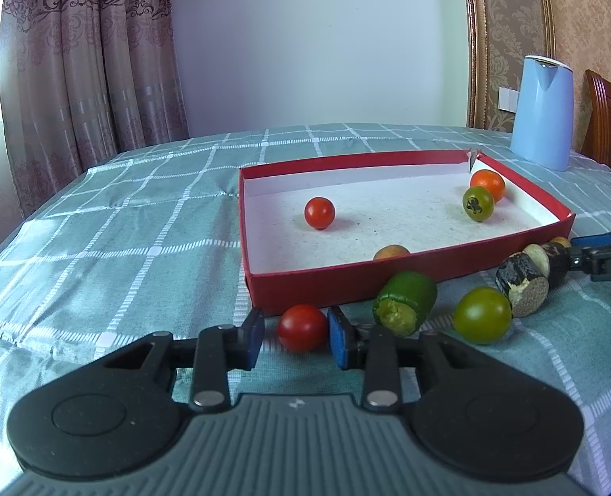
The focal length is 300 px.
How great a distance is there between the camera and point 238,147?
49.7 centimetres

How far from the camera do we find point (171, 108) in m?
1.104

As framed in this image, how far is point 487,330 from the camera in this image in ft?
0.433

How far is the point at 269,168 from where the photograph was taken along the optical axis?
30.8 cm

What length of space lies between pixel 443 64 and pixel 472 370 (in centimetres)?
121.7

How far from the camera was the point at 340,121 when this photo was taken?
1.118 m

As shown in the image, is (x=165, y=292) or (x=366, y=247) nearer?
(x=165, y=292)

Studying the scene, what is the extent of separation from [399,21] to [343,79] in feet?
1.115

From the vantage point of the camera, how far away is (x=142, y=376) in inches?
2.47

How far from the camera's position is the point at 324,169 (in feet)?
1.060

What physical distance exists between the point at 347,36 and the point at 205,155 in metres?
0.859

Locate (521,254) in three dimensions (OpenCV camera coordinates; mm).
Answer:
(150, 5, 164)

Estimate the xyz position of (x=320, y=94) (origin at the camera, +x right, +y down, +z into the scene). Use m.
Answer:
(0.063, -0.611, 1.070)

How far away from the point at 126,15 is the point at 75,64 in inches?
16.19

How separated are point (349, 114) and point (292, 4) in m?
0.524

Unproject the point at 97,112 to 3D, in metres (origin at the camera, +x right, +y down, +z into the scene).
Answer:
(-0.635, -0.415, 0.670)

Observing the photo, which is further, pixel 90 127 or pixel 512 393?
pixel 90 127

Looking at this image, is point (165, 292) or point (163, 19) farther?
point (163, 19)

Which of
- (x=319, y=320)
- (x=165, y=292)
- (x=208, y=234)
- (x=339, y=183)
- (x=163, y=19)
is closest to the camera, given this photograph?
(x=319, y=320)

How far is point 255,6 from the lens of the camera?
881mm

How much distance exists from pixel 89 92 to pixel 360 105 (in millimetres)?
977

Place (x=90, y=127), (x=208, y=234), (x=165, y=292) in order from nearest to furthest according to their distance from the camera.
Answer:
(x=165, y=292) → (x=208, y=234) → (x=90, y=127)

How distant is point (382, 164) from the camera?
1.105 feet
